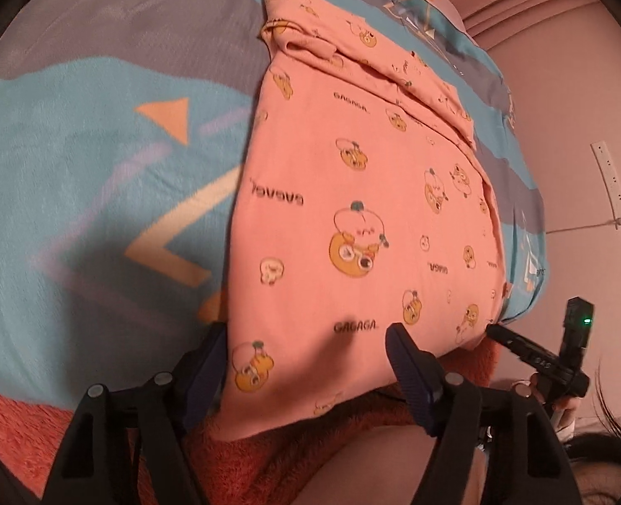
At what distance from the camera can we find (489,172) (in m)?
0.35

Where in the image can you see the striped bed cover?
[82,163]

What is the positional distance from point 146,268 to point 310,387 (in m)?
0.11

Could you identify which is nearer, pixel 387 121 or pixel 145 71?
pixel 145 71

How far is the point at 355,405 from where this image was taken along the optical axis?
220mm

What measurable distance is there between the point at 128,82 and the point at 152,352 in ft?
0.49

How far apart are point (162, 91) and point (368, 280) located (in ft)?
0.56

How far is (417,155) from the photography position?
216 millimetres

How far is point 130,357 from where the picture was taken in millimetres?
87

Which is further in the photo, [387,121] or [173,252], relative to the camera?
[387,121]

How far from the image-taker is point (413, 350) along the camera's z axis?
90mm

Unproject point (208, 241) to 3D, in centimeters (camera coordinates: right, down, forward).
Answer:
(-4.7, -0.5, 11.2)

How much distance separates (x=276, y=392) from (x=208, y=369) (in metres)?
0.05

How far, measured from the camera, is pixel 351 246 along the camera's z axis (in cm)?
15.2

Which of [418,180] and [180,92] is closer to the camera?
[180,92]

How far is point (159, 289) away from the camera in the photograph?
97mm

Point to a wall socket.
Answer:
(610, 179)

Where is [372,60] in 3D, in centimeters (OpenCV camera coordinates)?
(6.4, -20.1, 20.9)

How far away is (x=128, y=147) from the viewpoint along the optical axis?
0.10 metres
